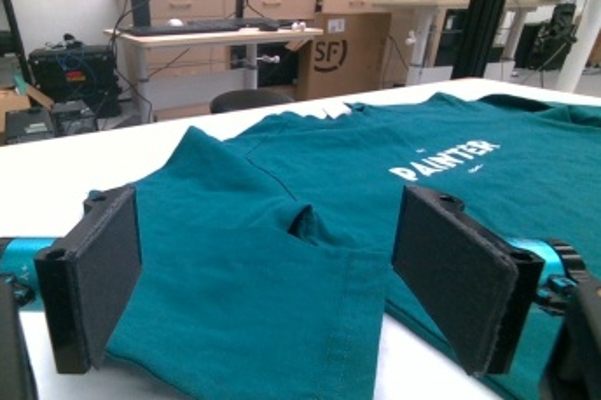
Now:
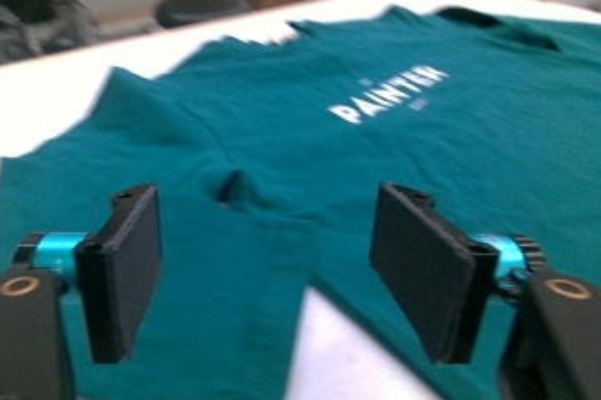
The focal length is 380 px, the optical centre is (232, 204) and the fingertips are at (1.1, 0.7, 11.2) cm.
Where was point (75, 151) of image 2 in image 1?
[154, 192]
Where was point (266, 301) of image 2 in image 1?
[342, 319]
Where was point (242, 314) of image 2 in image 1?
[319, 330]
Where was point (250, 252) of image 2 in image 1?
[323, 277]
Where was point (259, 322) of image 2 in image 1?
[336, 337]
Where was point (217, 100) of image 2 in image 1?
[281, 159]
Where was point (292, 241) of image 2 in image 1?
[364, 269]
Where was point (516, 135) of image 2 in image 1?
[582, 197]
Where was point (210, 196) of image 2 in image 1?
[281, 228]
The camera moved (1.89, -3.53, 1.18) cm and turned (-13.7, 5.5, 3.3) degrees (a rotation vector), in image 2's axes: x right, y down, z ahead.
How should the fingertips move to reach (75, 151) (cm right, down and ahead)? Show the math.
Match in image 1: (154, 192)
Lens distortion: small
Corrected for the turn = (154, 192) rotated by (13.7, -5.5, -3.3) degrees = (108, 103)
Shift in y = 103 − 151 = -48 px
Pixels from centre = 103 − 204 = -101 px
Depth = (focal length × move down − pixels from centre × move ahead) ÷ shift = (380 × (-3.53) − (-101) × 1.18) ÷ (-48) = (-1341.4 − (-119.18)) ÷ (-48) = -1222.22 ÷ (-48) = 25.5 cm
Right of the camera = (x − centre x) × depth ÷ focal length = (75 − 232) × 25.5 ÷ 380 = -10.5 cm
Down from the camera = (y − centre y) × depth ÷ focal length = (151 − 204) × 25.5 ÷ 380 = -3.6 cm
Offset = (right, down, depth) − fingertips = (-10.5, -3.6, 25.5) − (1.1, 0.7, 11.2) = (-11.6, -4.3, 14.3) cm
Between the fingers? no
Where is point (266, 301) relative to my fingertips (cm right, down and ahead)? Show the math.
Match in image 1: (342, 319)
Lens distortion: small
Corrected for the turn = (342, 319) rotated by (13.7, -5.5, -3.3) degrees = (303, 218)
Shift in y = 218 − 301 = -83 px
Pixels from centre = 218 − 204 = 14 px
Depth = (focal length × move down − pixels from centre × move ahead) ÷ shift = (380 × (-3.53) − 14 × 1.18) ÷ (-83) = (-1341.4 − 16.52) ÷ (-83) = -1357.92 ÷ (-83) = 16.4 cm
Right of the camera = (x − centre x) × depth ÷ focal length = (266 − 232) × 16.4 ÷ 380 = 1.5 cm
Down from the camera = (y − centre y) × depth ÷ focal length = (301 − 204) × 16.4 ÷ 380 = 4.2 cm
Offset = (right, down, depth) − fingertips = (1.5, 4.2, 16.4) − (1.1, 0.7, 11.2) = (0.4, 3.5, 5.2) cm
Between the fingers? no
